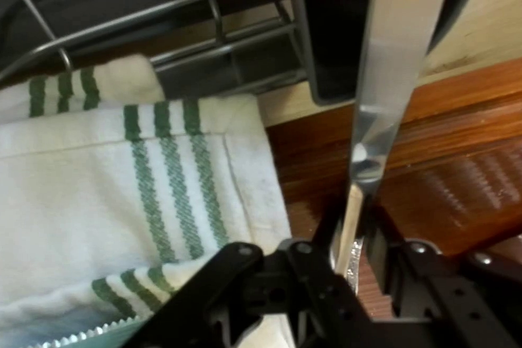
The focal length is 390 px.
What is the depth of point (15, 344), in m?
0.164
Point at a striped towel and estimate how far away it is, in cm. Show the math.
Pixel: (98, 193)
Opposite edges: (55, 76), (120, 317)
Span in pixels = √((120 - 55)² + (317 - 76)²) = 250 px
Actual span ≈ 10.5 cm
Distance from the camera = focal length × actual span / span in pixels = 390 × 10.5 / 250 = 16.4 cm
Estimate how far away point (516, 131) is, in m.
0.158
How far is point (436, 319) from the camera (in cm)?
9.1
